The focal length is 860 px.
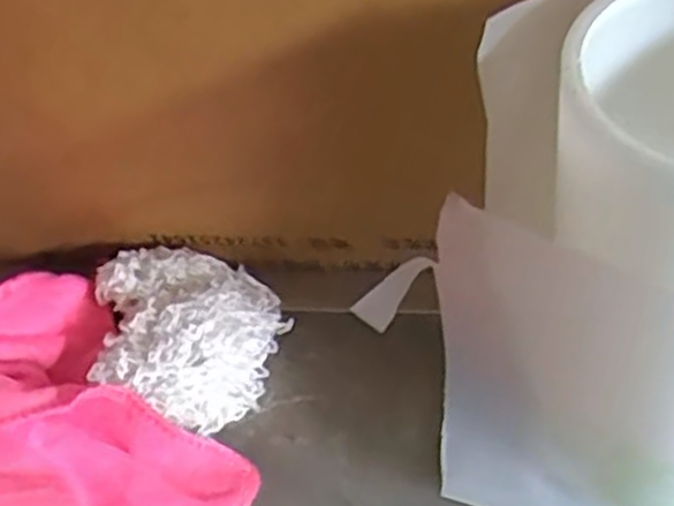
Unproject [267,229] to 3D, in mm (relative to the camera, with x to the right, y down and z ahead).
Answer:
(-29, -10, 377)

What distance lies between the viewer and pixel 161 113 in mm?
315

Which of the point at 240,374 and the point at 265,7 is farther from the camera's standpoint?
the point at 240,374

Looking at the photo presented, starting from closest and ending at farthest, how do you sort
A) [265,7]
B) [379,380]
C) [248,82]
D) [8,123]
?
[265,7], [248,82], [8,123], [379,380]

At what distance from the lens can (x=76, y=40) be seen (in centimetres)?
28.5

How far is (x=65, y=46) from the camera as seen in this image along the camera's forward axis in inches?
11.33

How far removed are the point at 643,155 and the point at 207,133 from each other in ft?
0.593

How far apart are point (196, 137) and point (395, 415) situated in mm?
135

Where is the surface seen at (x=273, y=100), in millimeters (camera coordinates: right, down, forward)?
(-21, -52, 301)

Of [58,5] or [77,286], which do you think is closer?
[58,5]

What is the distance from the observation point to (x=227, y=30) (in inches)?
10.80

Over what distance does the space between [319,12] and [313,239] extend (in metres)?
0.137

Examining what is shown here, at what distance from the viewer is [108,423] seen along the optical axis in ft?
1.106

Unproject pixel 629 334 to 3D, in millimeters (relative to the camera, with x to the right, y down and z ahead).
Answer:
(78, 22, 224)

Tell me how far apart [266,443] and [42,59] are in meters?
0.167

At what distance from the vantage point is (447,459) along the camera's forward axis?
1.020 feet

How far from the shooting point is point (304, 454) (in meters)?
0.349

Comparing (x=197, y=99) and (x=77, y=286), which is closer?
(x=197, y=99)

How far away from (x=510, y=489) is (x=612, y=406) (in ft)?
0.237

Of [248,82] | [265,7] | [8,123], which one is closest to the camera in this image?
[265,7]

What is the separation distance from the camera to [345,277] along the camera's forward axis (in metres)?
0.410

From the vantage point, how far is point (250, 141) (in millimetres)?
322

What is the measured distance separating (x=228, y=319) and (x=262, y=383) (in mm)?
30
